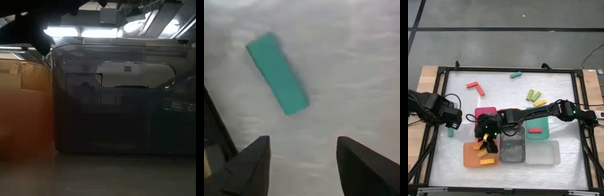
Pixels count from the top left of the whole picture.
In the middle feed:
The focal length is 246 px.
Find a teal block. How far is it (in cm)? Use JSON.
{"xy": [277, 72], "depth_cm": 21.5}
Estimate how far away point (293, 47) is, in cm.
22.4
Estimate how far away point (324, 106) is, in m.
0.246
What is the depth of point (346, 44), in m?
0.219
